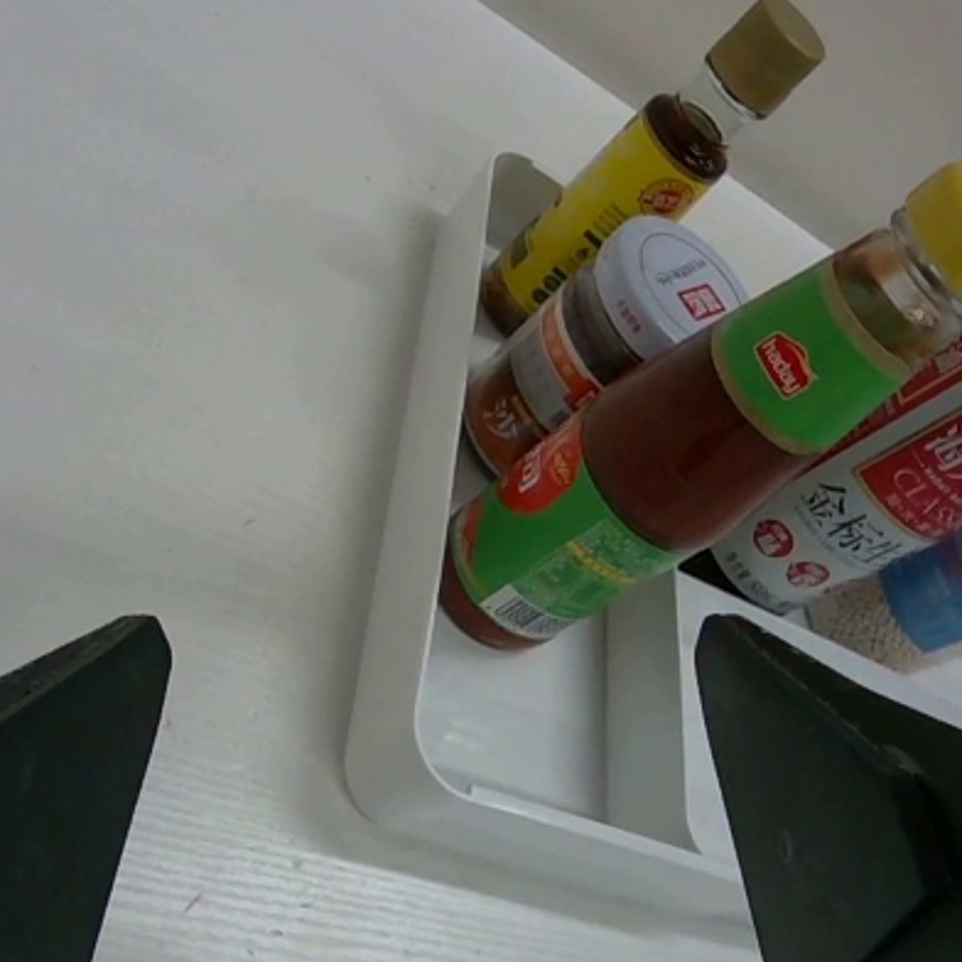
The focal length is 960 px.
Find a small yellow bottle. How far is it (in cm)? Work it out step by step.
Position in the image: (663, 160)
Endpoints: (498, 326), (807, 17)
Size in the image = sqrt((807 - 498)^2 + (326 - 17)^2) = 437 px
True size ≈ 15.1 cm
Distance from the camera = focal length * true size / size in the image = 960 * 15.1 / 437 = 33.2 cm
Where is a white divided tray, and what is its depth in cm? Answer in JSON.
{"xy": [479, 744], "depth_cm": 30.1}
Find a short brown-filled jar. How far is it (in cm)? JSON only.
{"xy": [658, 283], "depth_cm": 29.5}
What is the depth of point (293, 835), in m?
0.26
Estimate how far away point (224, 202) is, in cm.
34.8
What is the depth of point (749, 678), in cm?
12.3
